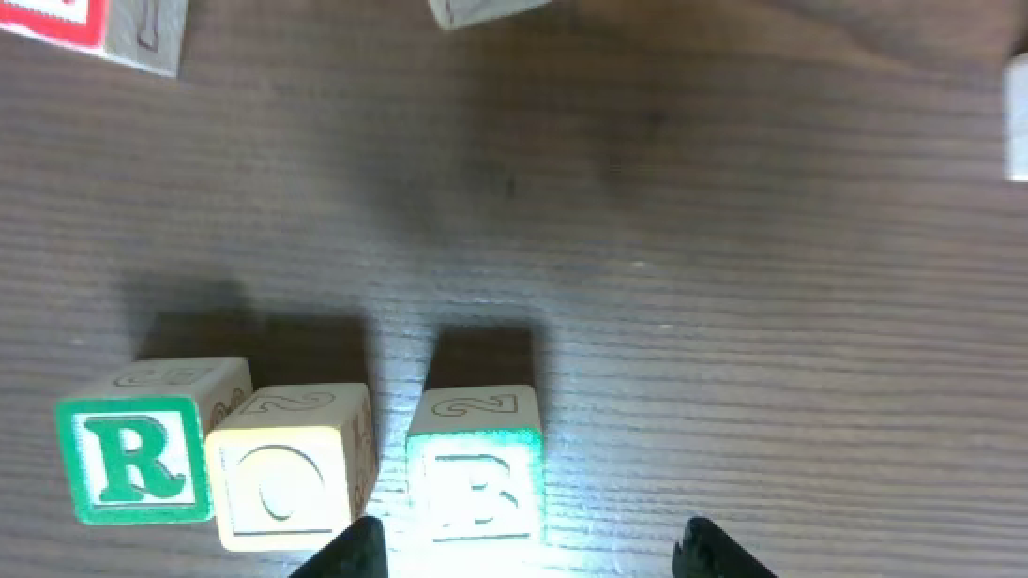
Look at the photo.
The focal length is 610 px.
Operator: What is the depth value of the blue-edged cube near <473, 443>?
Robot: Looks like 131 mm.
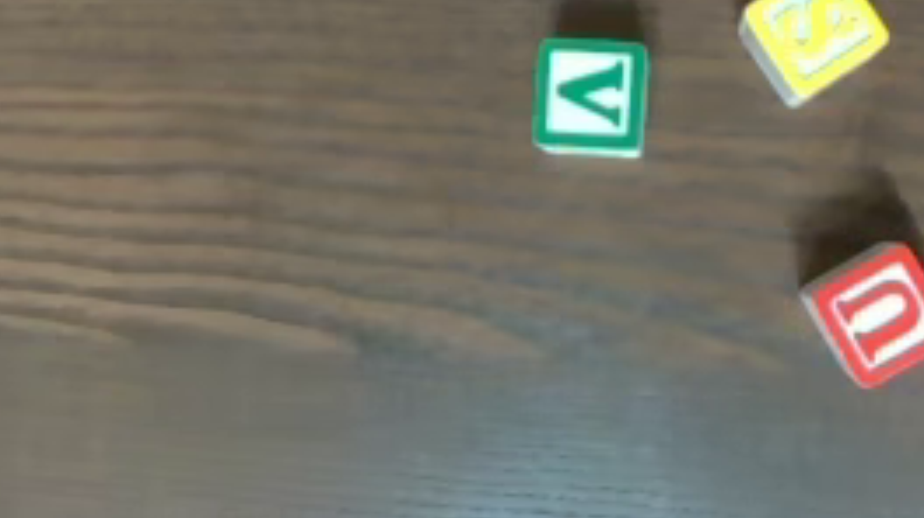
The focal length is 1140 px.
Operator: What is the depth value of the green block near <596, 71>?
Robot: Looks like 317 mm.
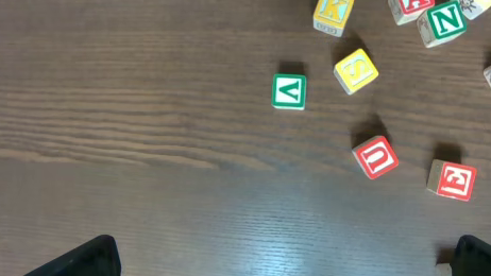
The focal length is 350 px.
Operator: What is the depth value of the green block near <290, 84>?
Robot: Looks like 321 mm.
